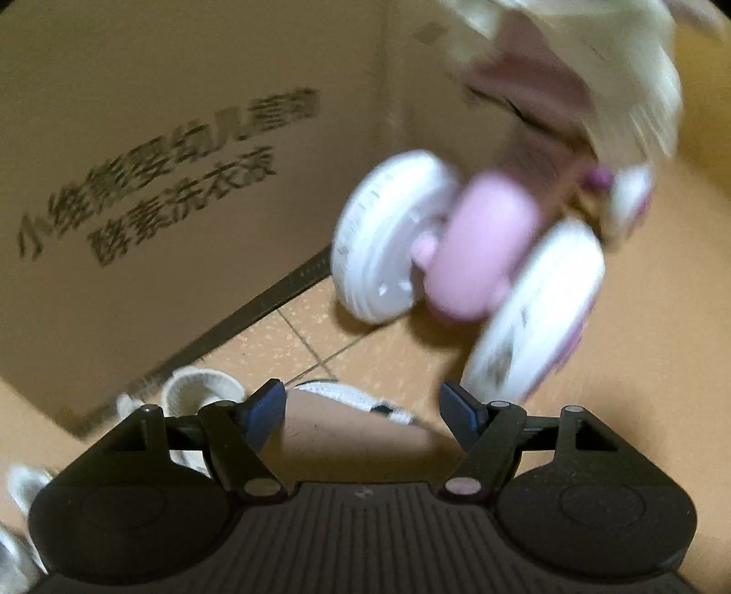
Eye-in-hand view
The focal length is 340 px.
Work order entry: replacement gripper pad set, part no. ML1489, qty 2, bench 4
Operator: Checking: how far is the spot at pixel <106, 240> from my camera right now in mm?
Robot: 153 mm
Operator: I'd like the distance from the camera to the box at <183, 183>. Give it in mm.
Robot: 174 mm
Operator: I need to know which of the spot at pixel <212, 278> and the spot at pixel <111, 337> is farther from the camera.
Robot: the spot at pixel <212, 278>
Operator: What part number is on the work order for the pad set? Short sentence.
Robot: The part number is ML1489.
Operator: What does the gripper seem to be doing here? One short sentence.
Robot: It seems to be moving in on items on a tiled floor, probably to pick something up.
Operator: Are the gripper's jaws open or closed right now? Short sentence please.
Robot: The jaws are open, with a clear gap between the two fingers.
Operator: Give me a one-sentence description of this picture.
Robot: A black two-fingered gripper points at a tan tiled floor with a brown cardboard box printed with Chinese text, a blurry pink object with white wheels, and some white items at the lower left.
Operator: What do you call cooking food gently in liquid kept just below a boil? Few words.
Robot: Simmering
